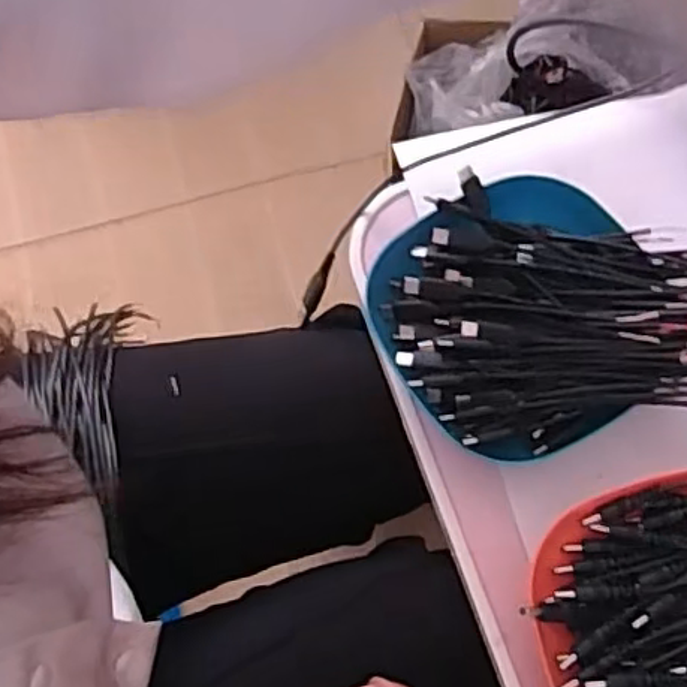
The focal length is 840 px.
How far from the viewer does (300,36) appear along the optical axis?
34.1 centimetres

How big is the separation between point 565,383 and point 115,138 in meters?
0.801

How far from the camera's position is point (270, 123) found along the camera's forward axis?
1093 millimetres

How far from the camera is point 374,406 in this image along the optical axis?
0.469 metres

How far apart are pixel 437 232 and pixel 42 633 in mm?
246

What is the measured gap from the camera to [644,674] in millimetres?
342

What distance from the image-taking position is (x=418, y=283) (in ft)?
1.371

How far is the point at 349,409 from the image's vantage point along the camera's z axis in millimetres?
472

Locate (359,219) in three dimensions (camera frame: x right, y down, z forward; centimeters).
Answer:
(1.1, -6.7, 46.5)

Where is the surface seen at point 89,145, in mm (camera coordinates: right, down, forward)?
(-291, -230, 1049)

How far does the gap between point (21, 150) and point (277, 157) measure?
29.3 centimetres

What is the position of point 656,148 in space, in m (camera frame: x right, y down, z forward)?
(0.184, -0.113, 0.479)

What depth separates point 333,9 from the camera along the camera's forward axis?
33.1 centimetres

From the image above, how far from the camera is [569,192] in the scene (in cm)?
43.2

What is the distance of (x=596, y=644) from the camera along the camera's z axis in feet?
1.154

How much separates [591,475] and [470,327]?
0.315 ft
